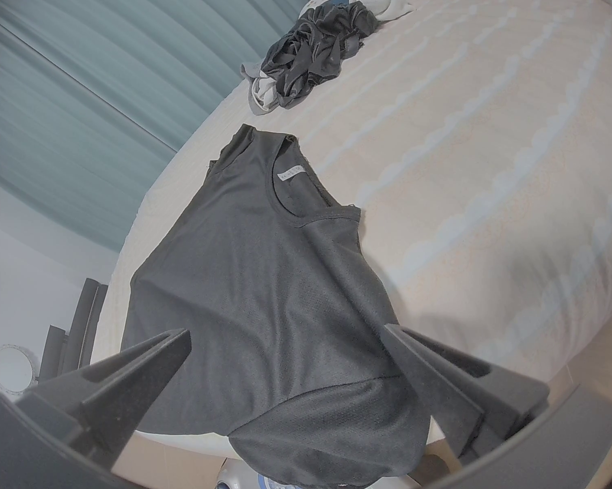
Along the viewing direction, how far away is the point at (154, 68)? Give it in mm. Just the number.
915

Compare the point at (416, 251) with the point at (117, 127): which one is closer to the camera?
point at (416, 251)

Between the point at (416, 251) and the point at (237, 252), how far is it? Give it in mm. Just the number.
202

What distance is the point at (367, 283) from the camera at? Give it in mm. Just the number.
140

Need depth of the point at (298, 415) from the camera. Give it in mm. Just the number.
127

